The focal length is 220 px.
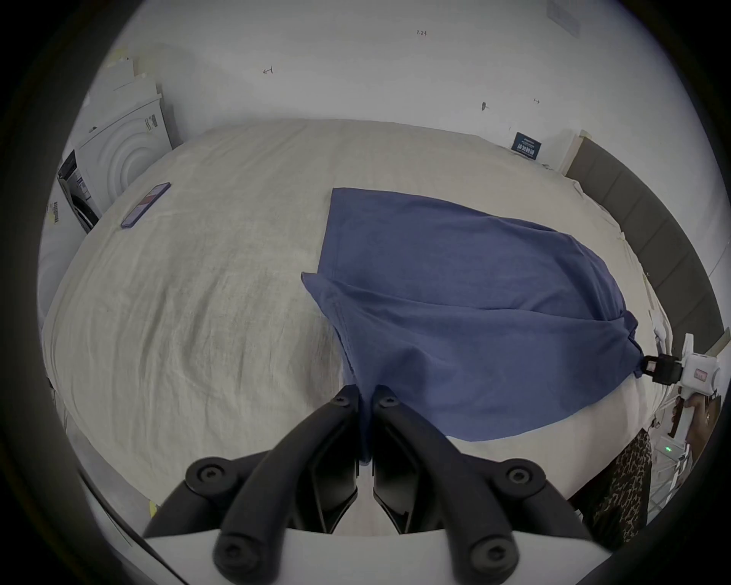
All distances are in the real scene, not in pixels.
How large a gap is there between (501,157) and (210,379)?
3.217ft

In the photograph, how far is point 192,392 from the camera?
150 mm

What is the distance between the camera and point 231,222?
274 mm

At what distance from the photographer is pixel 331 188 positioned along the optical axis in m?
0.331

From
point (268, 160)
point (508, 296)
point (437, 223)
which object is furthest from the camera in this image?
point (268, 160)

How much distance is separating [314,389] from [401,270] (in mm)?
158

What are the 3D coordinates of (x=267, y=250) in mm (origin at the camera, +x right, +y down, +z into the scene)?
(-123, -53, 248)

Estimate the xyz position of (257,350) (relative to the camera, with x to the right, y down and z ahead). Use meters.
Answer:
(-0.103, 0.055, 0.183)

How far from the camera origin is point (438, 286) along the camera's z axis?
23.2 cm

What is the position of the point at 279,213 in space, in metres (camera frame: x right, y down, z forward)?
(-0.127, -0.117, 0.288)

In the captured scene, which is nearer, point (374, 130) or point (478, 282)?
point (478, 282)

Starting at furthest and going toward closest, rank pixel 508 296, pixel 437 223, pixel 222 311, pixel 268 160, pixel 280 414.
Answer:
1. pixel 268 160
2. pixel 437 223
3. pixel 508 296
4. pixel 222 311
5. pixel 280 414

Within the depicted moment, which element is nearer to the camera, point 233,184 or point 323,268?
point 323,268

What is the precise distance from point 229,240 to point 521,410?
16.10 inches

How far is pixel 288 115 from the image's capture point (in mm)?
743

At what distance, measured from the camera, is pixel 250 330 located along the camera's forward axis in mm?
193

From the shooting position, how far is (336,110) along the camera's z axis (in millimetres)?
737

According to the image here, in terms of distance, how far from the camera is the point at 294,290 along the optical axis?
222 mm

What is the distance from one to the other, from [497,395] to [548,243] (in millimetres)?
309

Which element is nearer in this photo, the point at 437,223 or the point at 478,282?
the point at 478,282

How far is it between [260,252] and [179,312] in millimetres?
127

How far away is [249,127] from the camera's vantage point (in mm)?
644

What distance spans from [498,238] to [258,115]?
3.762 ft
